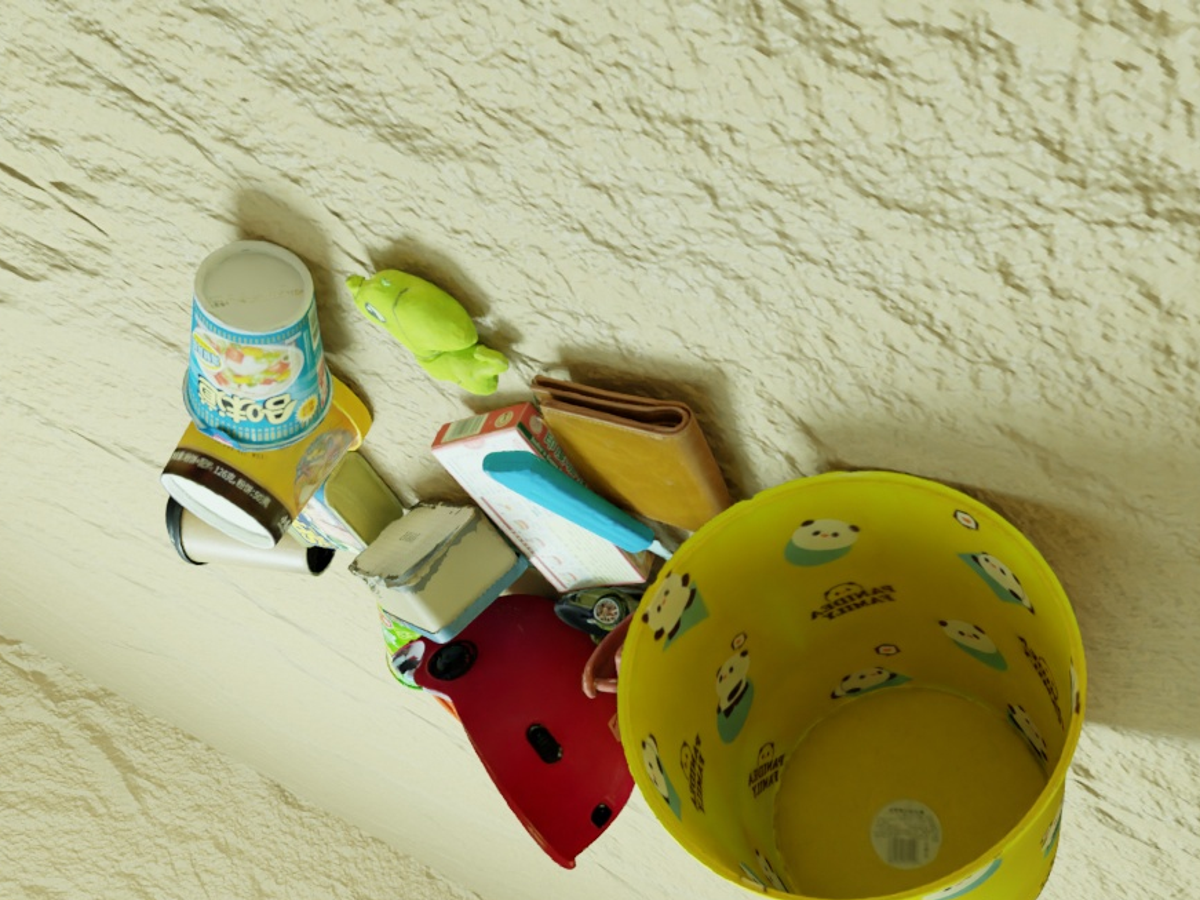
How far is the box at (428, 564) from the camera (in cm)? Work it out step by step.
Opposite edges: (382, 613), (487, 517)
Actual size across the view ≈ 10.4 cm
Size in the image = √((487 - 382)² + (613 - 517)²) = 142 px
Focal length ≈ 1260 px
Depth = focal length · actual size / size in the image = 1260 · 10.4 / 142 = 92.3 cm
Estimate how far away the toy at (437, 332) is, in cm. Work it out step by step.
Opposite edges: (355, 274), (488, 395)
Actual size across the view ≈ 10.4 cm
Size in the image = √((488 - 355)² + (395 - 274)²) = 180 px
Depth = focal length · actual size / size in the image = 1260 · 10.4 / 180 = 72.8 cm
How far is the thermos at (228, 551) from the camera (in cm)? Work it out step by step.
Opposite edges: (164, 515), (328, 567)
Actual size across the view ≈ 15.3 cm
Size in the image = √((328 - 164)² + (567 - 515)²) = 172 px
Depth = focal length · actual size / size in the image = 1260 · 15.3 / 172 = 112.1 cm
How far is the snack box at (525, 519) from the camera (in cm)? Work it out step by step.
Opposite edges: (473, 414), (608, 586)
Actual size across the view ≈ 14.5 cm
Size in the image = √((608 - 473)² + (586 - 414)²) = 219 px
Depth = focal length · actual size / size in the image = 1260 · 14.5 / 219 = 83.4 cm
